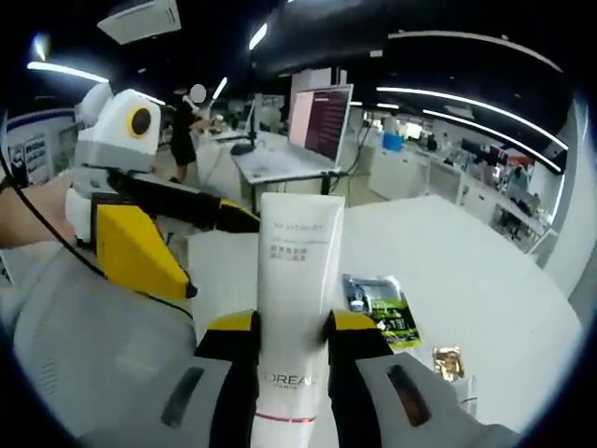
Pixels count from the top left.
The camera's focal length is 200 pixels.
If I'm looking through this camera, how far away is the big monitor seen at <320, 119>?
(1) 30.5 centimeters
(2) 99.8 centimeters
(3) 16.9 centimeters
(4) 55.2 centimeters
(4)
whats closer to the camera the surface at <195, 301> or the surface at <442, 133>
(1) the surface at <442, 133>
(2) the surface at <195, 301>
(2)
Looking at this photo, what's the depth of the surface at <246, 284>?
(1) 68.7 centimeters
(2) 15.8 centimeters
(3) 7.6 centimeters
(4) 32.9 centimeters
(4)
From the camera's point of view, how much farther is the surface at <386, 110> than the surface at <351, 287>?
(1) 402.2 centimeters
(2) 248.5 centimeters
(1)
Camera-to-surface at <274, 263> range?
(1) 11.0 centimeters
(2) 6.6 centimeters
(1)
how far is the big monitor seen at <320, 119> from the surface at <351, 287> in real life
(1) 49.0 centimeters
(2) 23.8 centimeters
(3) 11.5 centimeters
(1)
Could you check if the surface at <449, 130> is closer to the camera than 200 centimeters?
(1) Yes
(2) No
(2)
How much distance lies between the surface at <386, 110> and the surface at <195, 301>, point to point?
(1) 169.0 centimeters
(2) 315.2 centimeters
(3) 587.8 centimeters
(3)
